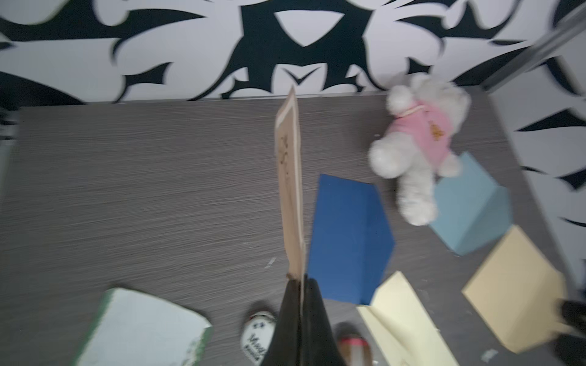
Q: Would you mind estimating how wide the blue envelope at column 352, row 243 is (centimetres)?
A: 16.7 centimetres.
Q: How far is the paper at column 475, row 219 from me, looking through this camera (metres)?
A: 0.470 metres.
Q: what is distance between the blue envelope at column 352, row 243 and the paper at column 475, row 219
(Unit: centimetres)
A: 30.5 centimetres.
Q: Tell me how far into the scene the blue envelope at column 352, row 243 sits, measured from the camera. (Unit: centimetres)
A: 40.7 centimetres.
